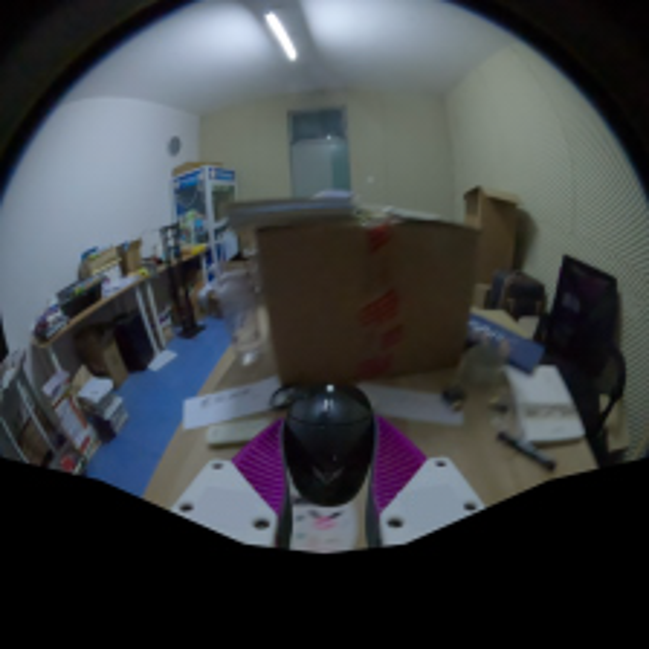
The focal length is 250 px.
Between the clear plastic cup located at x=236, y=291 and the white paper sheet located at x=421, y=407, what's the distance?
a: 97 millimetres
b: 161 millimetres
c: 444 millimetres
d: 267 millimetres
c
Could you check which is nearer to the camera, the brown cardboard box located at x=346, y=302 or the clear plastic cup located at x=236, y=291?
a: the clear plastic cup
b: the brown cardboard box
b
